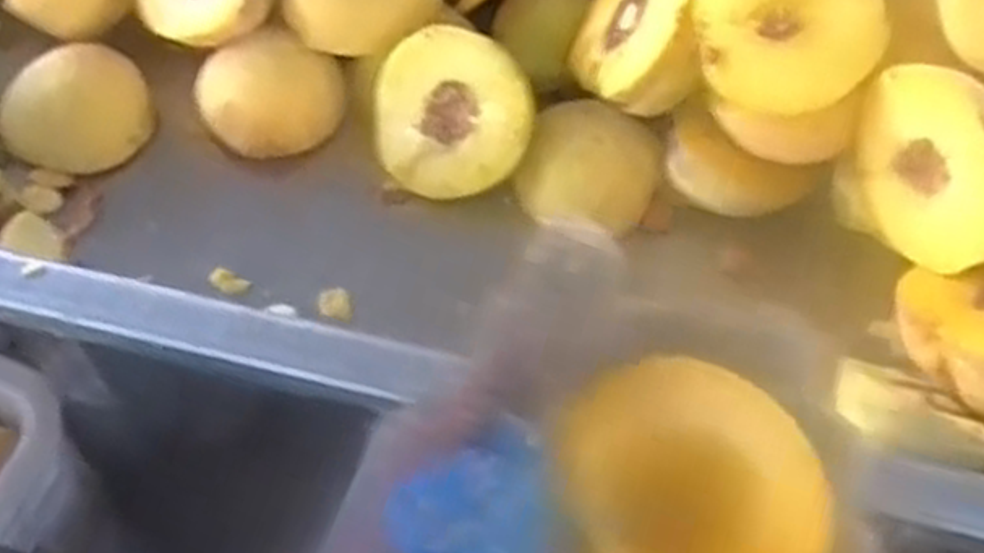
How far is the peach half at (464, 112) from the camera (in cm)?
52.8
